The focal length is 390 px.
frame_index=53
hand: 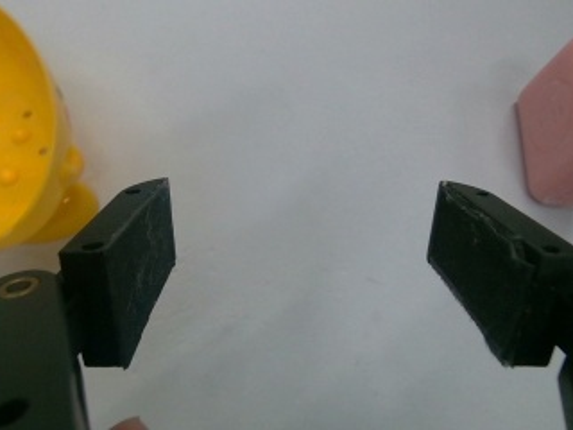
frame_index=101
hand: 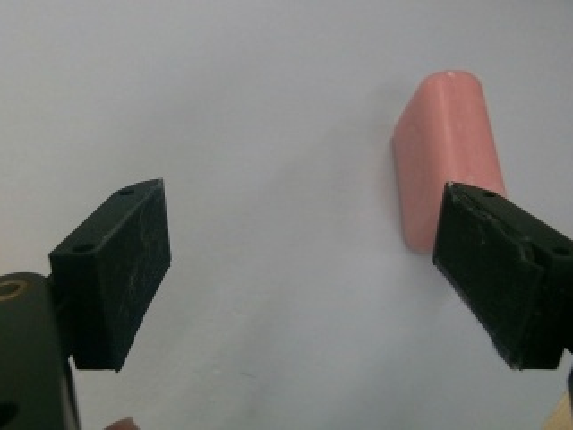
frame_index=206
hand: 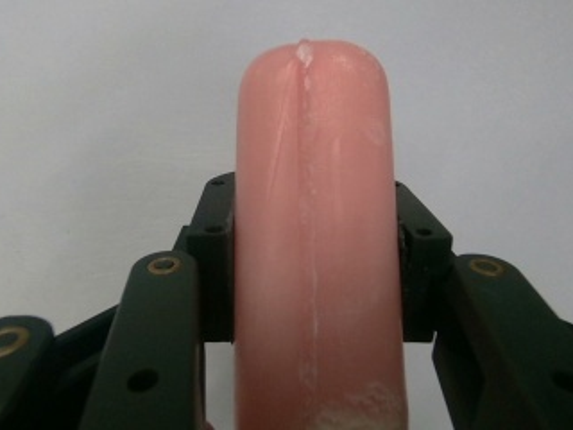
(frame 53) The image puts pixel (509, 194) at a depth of 21.4 centimetres.
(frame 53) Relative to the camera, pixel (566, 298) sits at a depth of 7.3 centimetres.
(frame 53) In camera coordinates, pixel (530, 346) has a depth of 7.7 centimetres.
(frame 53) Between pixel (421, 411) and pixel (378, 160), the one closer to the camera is pixel (421, 411).
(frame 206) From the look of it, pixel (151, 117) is 16.7 centimetres from the camera.
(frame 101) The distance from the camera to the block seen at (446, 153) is 16.9 centimetres.
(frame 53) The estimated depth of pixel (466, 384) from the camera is 16.9 centimetres.
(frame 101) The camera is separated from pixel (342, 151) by 22.6 centimetres.
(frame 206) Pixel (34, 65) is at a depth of 16.9 centimetres.
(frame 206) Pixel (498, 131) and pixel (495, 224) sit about 4.4 centimetres from each other.
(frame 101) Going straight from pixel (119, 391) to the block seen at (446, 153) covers 18.1 centimetres.
